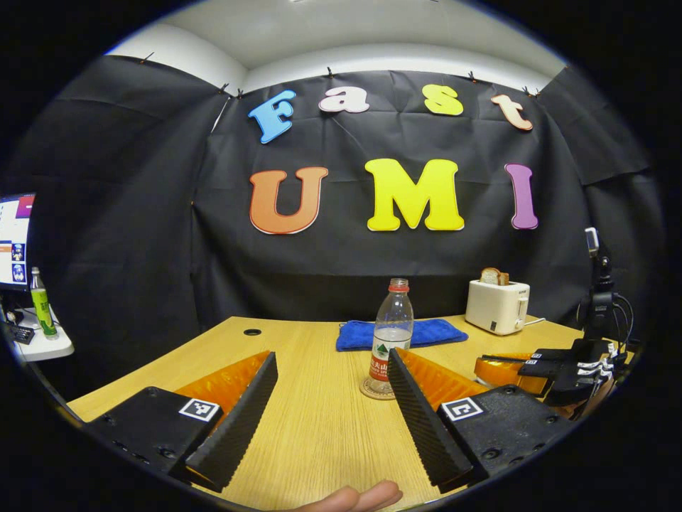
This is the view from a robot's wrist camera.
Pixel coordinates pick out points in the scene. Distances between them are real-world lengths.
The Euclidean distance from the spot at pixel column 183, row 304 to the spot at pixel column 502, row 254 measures 115.9 centimetres.
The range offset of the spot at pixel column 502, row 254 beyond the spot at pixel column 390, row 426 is 45.7 centimetres.
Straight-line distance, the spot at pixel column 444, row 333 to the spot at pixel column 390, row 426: 36.3 centimetres.
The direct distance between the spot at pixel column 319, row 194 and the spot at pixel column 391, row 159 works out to 28.8 centimetres.
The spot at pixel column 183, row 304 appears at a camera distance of 65.9 centimetres.
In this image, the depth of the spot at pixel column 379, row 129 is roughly 73.0 centimetres.
